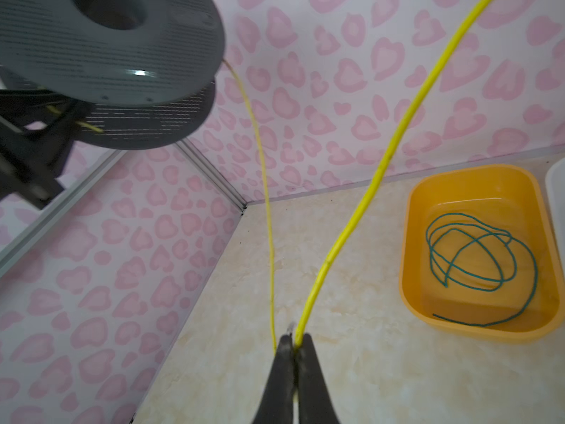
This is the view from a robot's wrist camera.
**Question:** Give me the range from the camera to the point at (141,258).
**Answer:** 70.2 centimetres.

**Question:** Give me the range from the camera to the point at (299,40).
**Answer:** 44.3 centimetres.

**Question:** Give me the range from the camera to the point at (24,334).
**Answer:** 53.1 centimetres.

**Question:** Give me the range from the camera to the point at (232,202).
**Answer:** 93.5 centimetres.

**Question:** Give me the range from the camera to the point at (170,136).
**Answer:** 26.9 centimetres.

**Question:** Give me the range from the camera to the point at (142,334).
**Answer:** 68.8 centimetres.

